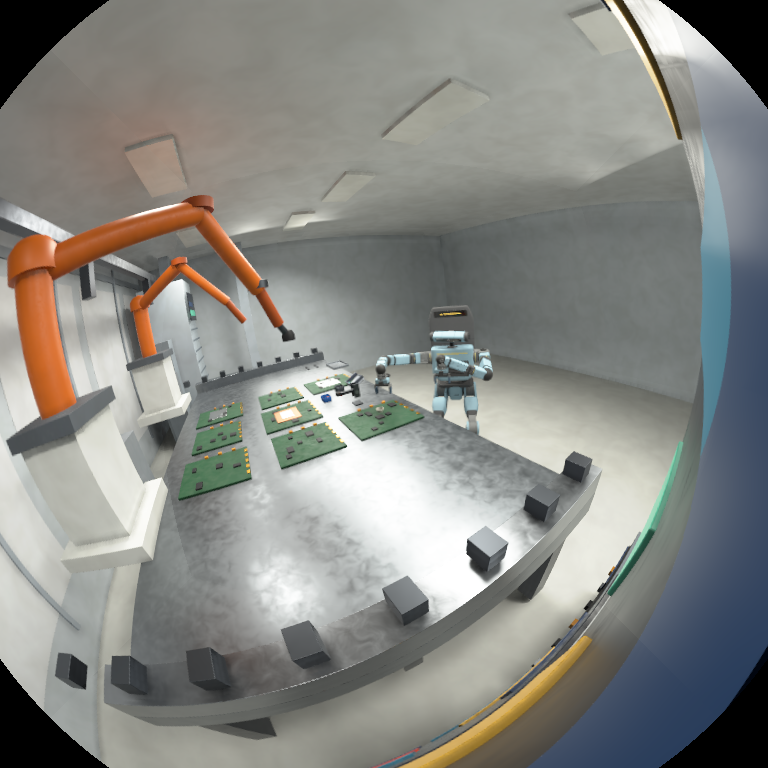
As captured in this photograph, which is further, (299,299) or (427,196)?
(299,299)

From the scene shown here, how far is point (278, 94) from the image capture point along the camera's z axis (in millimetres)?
1000

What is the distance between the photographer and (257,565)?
899 millimetres

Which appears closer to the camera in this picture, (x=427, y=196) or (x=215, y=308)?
(x=427, y=196)

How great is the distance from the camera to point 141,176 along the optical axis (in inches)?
47.30

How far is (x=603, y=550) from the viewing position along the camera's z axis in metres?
1.365

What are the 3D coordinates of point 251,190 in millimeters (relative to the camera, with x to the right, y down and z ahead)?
(-1456, -2127, 2388)

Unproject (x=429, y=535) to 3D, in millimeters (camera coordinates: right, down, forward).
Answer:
(180, 599, 1007)

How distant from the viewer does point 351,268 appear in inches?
241.08

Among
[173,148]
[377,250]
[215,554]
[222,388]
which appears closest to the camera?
[215,554]

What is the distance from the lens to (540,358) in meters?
5.470

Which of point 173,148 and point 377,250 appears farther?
point 377,250

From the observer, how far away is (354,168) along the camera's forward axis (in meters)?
2.407

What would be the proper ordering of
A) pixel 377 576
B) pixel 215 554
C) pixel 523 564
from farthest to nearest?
1. pixel 215 554
2. pixel 377 576
3. pixel 523 564

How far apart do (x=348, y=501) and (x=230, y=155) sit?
8.795ft

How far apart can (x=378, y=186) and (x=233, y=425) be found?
3.252m

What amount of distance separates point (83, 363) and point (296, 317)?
4340 millimetres

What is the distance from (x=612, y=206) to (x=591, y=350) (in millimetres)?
2703

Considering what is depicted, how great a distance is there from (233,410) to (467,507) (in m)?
2.413

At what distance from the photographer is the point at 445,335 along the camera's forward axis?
95.76 inches

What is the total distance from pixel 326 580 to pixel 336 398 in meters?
1.893

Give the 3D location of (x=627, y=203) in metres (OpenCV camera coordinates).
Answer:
(3.984, -2.953, 2.750)

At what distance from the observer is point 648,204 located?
2.427m
